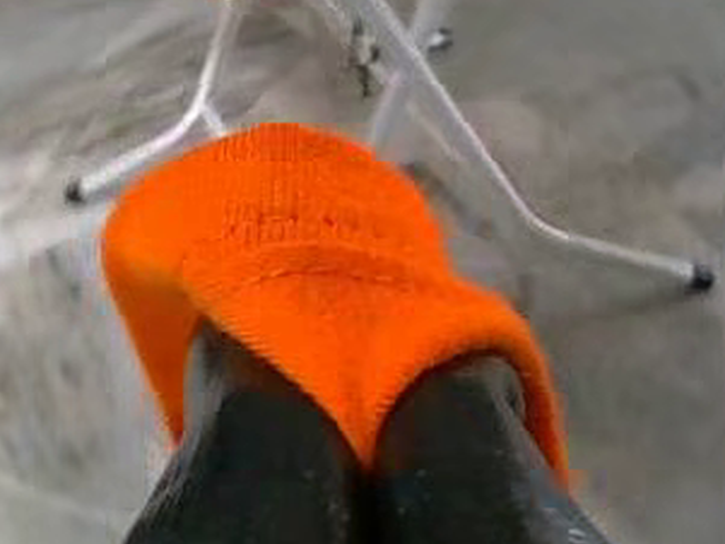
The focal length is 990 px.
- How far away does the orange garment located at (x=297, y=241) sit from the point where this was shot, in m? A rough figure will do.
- Roughly 0.08 m
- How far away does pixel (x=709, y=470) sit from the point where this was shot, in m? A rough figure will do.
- Roughly 0.94 m
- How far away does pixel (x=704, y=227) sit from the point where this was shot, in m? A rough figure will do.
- Roughly 1.12 m
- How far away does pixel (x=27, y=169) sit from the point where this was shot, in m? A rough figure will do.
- Roughly 1.25 m
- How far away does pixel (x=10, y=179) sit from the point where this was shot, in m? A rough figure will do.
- Roughly 1.23 m
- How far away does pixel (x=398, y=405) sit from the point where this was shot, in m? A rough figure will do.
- Roughly 0.07 m
